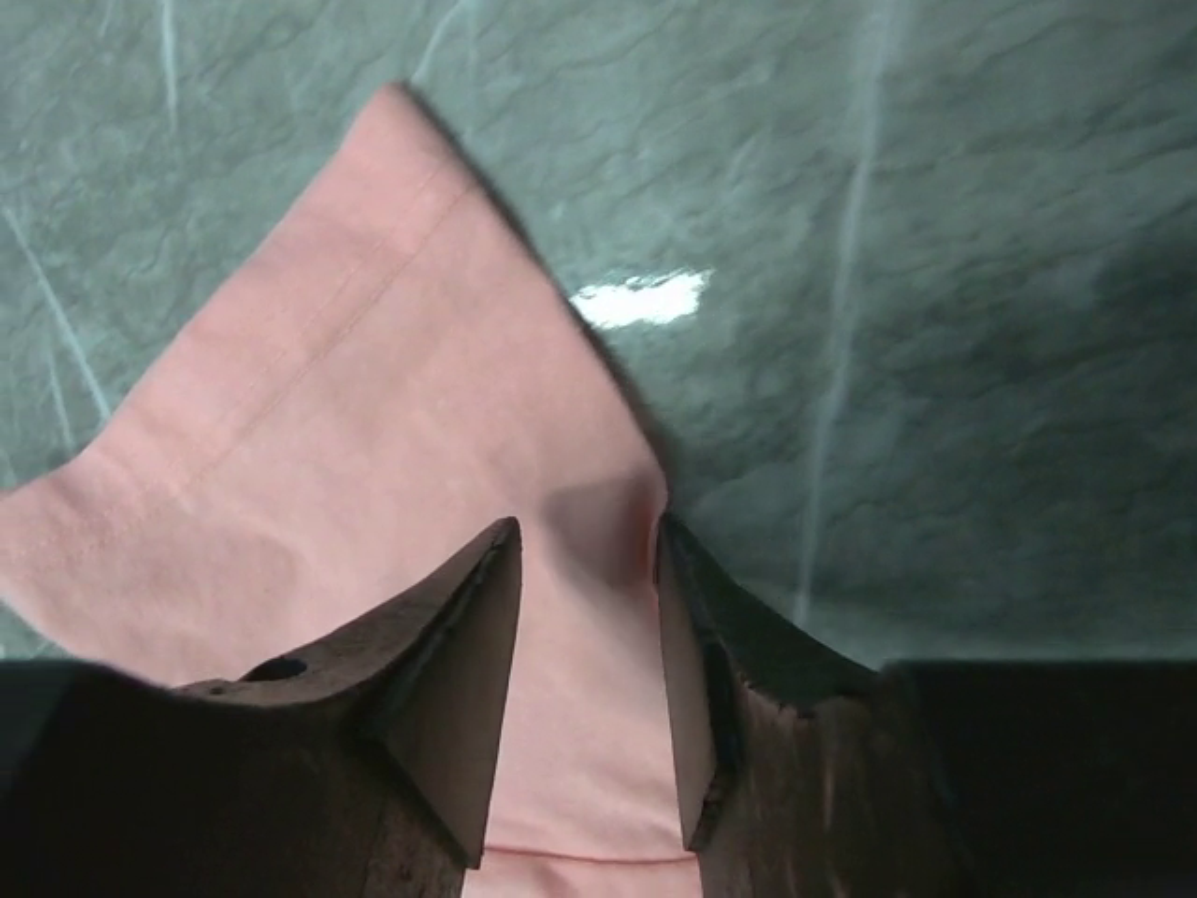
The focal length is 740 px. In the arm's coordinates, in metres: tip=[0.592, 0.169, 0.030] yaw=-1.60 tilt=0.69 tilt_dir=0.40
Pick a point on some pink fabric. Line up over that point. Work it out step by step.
Pink fabric: at (388, 388)
Going straight down, the gripper lands at: (600, 524)
Error right in the image ≈ -0.049 m
Error up in the image ≈ 0.027 m
Image right, in the arm's axes = (cos(yaw), sin(yaw)) = (cos(-1.60), sin(-1.60)) = (-0.029, -1.000)
Image up, in the arm's axes = (-sin(yaw), cos(yaw)) = (1.000, -0.029)
Move = error right × image right + error up × image up = -0.049 × (-0.029, -1.000) + 0.027 × (1.000, -0.029) = (0.028, 0.048) m
Goal = tip + move = (0.592, 0.169) + (0.028, 0.048) = (0.620, 0.217) m
Distance to move = √(0.028² + 0.048²) = 0.056 m
Lined up to begin with (within 0.02 m)? 0.056 ≥ 0.02, so no
